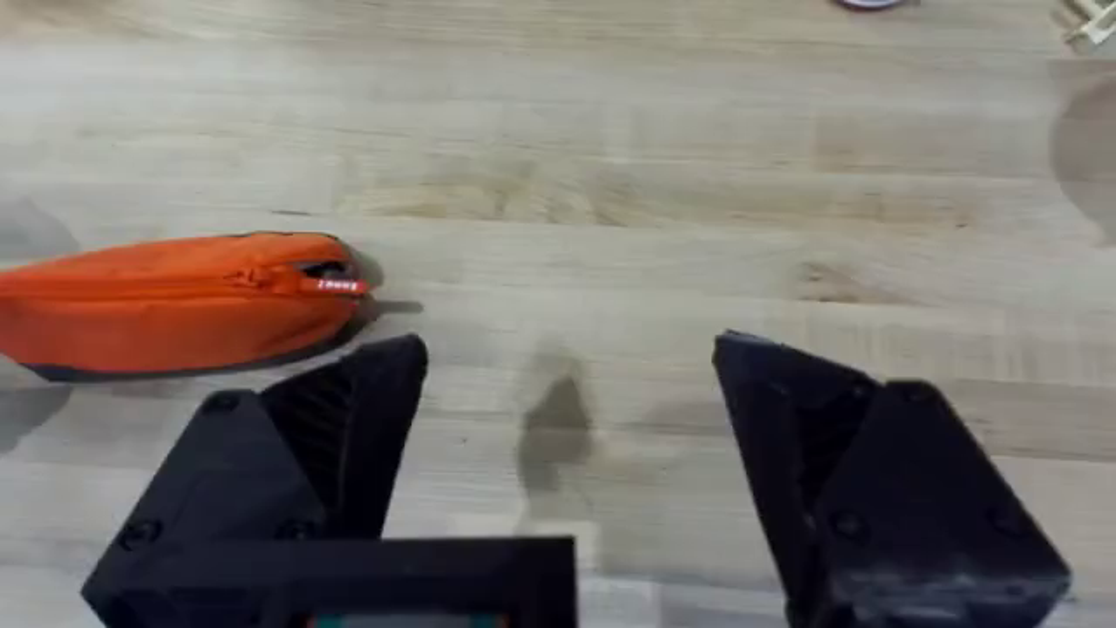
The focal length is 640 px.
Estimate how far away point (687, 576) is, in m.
0.383
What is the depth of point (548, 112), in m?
0.455
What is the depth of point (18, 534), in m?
0.412
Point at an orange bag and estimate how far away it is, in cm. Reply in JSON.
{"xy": [196, 304], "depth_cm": 34.8}
